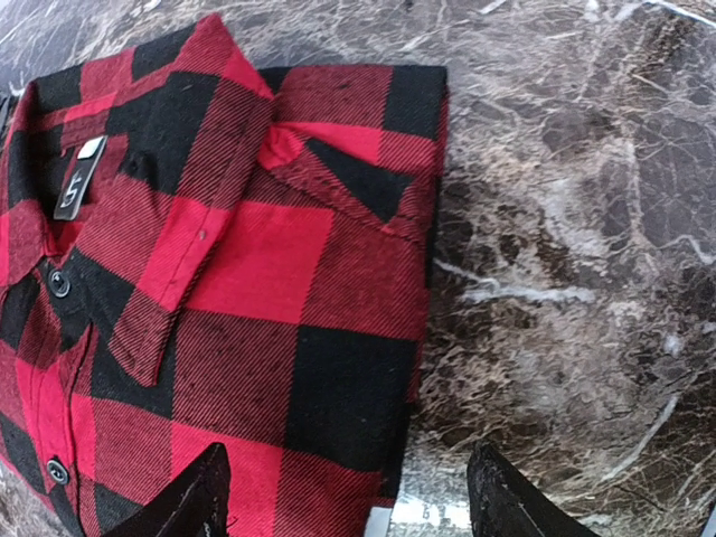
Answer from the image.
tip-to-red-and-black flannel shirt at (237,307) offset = Left: 1.3 inches, then up: 1.2 inches, then forward: 1.3 inches
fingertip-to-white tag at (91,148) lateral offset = Left: 4.3 inches
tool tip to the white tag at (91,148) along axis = 3.1 inches
